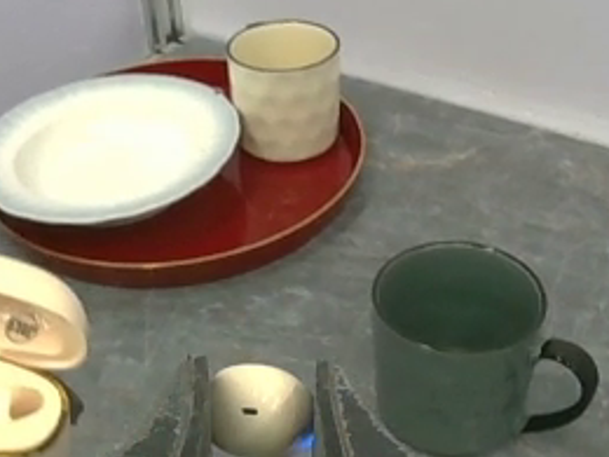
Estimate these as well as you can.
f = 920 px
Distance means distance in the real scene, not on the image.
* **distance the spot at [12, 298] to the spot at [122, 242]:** 48 centimetres
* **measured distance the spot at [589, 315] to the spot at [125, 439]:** 30 centimetres
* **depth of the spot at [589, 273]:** 63 centimetres
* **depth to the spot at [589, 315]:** 59 centimetres
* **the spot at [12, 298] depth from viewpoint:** 18 centimetres
